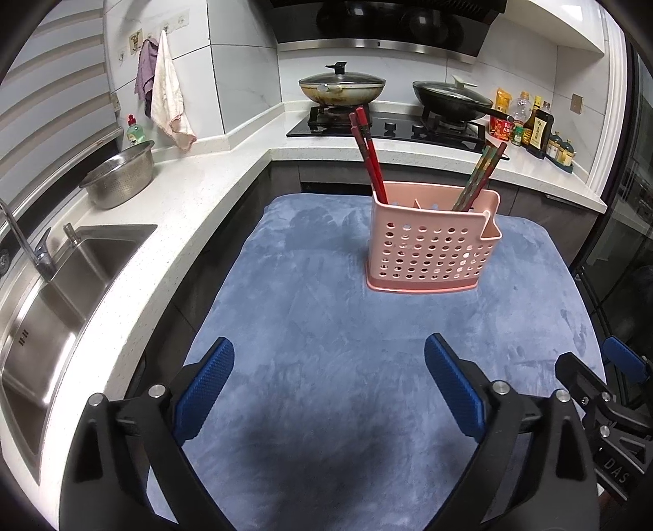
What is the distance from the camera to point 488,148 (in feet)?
0.848

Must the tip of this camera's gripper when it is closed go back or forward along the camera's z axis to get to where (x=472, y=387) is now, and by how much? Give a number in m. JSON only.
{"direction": "back", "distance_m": 0.063}

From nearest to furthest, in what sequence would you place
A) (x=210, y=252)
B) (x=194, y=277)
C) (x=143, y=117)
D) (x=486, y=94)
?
(x=194, y=277) → (x=210, y=252) → (x=143, y=117) → (x=486, y=94)

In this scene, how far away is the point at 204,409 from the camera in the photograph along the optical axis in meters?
0.073

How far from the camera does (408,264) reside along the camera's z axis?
0.320m

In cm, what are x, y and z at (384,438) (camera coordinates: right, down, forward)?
(6.3, 18.9, 22.2)

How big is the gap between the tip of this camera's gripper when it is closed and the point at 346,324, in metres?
0.204

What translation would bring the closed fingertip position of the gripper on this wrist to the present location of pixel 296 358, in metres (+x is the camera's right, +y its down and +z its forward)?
(-0.038, 0.082, 0.167)

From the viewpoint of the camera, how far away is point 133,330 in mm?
252

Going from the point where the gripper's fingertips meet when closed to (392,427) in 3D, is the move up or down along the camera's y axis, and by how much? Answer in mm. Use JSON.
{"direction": "down", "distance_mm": 146}

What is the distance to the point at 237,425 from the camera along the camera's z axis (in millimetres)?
236

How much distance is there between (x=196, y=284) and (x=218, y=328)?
140 millimetres

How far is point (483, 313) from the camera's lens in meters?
0.321

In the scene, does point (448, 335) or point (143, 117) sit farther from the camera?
point (143, 117)

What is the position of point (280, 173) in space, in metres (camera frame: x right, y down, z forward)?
(-0.144, -0.281, 0.724)

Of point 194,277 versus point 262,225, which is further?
point 262,225

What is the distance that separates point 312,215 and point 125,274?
37.3cm

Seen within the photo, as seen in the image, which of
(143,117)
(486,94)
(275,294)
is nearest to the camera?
(275,294)

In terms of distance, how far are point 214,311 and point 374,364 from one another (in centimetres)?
24.3

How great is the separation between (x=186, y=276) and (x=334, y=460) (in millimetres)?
363

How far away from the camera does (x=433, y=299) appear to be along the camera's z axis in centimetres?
34.7

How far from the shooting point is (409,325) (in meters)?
0.321

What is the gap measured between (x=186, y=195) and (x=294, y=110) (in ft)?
2.763

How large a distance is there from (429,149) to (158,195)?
2.462ft

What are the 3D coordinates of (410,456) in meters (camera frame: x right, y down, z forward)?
(0.091, 0.207, 0.204)

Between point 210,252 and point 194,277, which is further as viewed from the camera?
point 210,252

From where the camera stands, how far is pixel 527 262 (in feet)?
1.265
